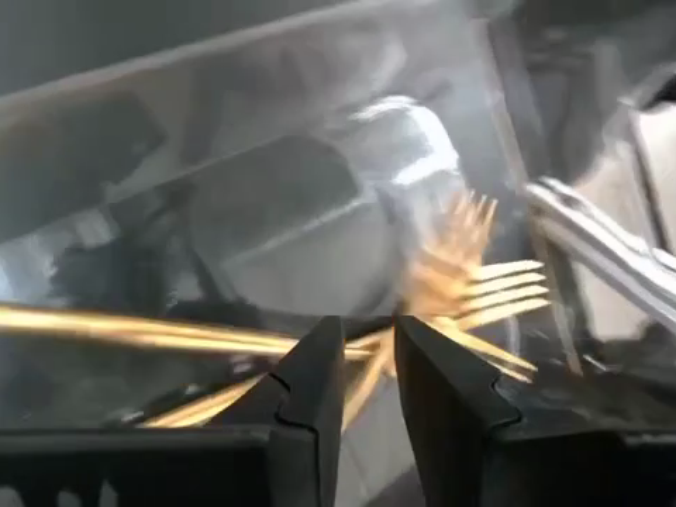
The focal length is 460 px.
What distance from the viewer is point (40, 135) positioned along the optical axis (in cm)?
13.8

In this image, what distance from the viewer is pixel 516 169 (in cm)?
23.4

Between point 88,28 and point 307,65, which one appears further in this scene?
point 307,65

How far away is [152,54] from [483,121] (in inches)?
6.02

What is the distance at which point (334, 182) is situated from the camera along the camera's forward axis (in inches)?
7.48

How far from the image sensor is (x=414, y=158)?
207 millimetres

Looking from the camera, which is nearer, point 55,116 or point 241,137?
point 55,116

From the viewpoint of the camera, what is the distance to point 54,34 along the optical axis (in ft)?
0.462

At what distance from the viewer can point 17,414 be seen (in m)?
0.125

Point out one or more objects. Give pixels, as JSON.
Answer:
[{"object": "gold fork handle", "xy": [369, 379]}]

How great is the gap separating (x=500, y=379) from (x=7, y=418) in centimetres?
13.1

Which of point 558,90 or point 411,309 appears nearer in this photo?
point 411,309

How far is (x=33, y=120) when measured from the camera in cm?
13.7

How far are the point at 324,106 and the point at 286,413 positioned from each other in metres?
0.150

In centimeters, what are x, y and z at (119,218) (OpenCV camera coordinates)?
(-7.1, -1.1, 14.6)

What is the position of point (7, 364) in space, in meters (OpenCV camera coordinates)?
(-0.094, 0.032, 0.127)

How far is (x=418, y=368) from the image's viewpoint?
0.083 m

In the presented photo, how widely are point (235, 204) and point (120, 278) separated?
48mm
